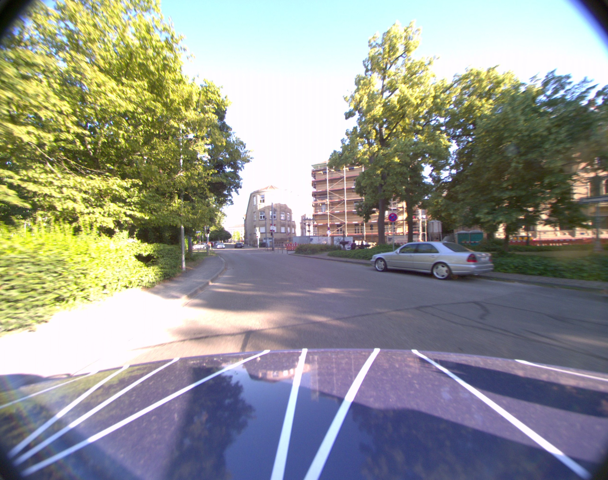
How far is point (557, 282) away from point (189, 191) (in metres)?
15.2

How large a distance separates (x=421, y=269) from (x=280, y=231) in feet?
176

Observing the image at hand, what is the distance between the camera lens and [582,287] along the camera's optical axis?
646cm

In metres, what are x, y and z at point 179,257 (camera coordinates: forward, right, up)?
(9.78, -5.75, -0.71)

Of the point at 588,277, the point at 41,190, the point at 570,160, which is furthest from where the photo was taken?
the point at 570,160

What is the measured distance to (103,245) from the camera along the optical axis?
6.01 metres

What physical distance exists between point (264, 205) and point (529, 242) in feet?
171

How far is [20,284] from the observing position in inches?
142

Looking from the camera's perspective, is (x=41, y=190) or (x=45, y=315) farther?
(x=41, y=190)

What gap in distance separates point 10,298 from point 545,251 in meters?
26.6

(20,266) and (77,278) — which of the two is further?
(77,278)

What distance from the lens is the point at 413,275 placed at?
30.9 ft

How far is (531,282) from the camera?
289 inches

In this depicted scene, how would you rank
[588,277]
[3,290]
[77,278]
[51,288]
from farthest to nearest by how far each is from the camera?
[588,277]
[77,278]
[51,288]
[3,290]

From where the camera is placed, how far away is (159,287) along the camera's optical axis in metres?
7.65

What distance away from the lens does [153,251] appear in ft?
24.1

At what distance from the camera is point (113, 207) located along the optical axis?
7298 mm

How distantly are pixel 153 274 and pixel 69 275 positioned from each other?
291cm

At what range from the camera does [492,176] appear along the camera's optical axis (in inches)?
367

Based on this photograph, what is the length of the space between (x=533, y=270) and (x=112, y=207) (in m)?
15.3

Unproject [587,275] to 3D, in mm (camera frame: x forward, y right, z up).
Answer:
(6753, 8937, -1043)

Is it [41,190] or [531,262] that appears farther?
[531,262]

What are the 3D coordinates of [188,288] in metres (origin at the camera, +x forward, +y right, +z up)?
(7.62, -4.18, -1.66)
